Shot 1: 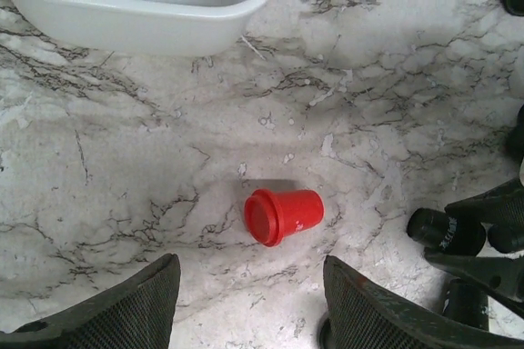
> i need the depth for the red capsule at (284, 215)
About 209 mm.
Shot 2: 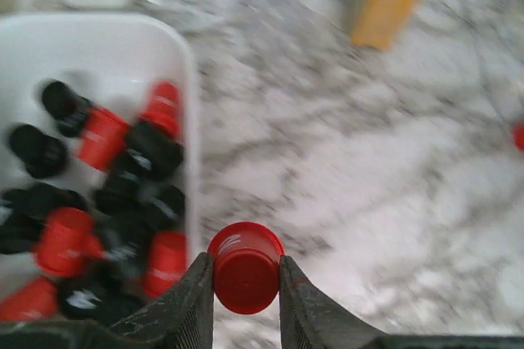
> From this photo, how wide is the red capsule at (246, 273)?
About 23 mm.
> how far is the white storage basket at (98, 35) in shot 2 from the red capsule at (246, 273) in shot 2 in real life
About 238 mm.
